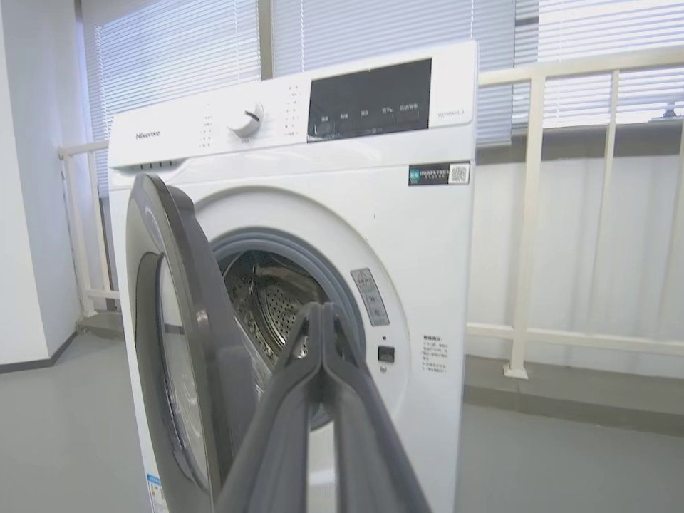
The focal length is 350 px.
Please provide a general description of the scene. A white front-loading washing machine stands on a grey floor, with its door open and its metal drum visible. Behind it are pale railings and windows covered by blinds. The dark grey jaws of a gripper extend into the foreground towards the machine.
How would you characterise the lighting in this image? Bright, with daylight from the windows
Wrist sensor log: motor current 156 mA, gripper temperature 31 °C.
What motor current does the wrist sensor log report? 156 mA
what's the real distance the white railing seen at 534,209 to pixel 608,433 63.6 centimeters
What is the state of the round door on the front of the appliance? The round door is standing open.
